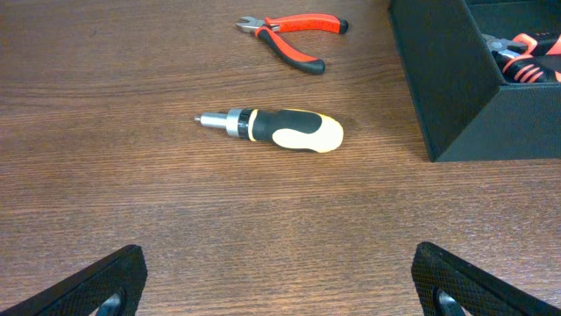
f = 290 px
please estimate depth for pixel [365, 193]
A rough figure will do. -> 203 millimetres
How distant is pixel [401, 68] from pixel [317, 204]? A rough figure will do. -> 150 millimetres
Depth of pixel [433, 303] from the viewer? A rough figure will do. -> 84 millimetres
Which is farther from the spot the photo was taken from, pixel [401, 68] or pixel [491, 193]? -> pixel [401, 68]
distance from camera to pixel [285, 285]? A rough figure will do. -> 177 millimetres
